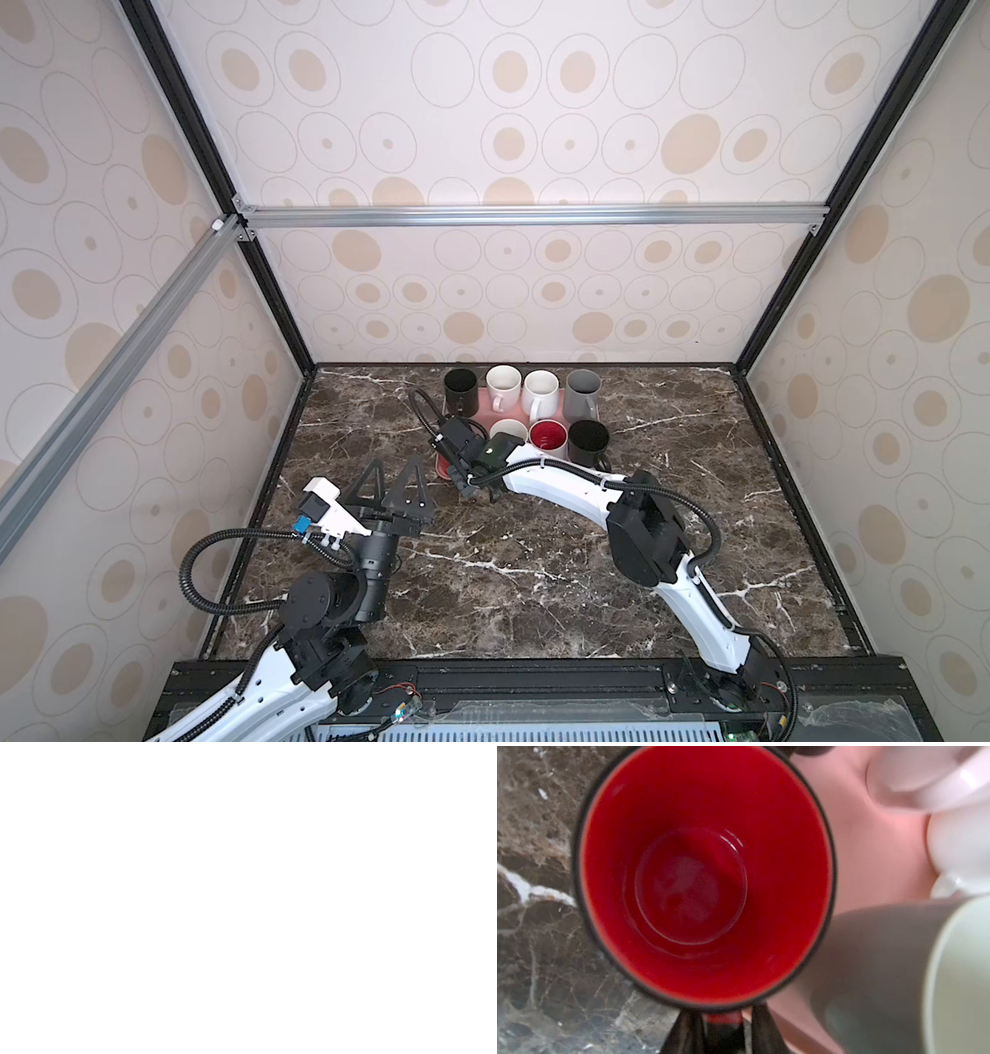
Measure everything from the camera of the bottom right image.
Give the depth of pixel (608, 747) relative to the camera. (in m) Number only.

0.149

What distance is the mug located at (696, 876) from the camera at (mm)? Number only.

132

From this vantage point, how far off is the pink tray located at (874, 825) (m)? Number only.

0.210

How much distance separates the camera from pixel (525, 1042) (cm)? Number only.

12.9

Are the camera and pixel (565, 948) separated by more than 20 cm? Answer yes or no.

No

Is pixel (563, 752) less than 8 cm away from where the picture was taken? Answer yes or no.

No

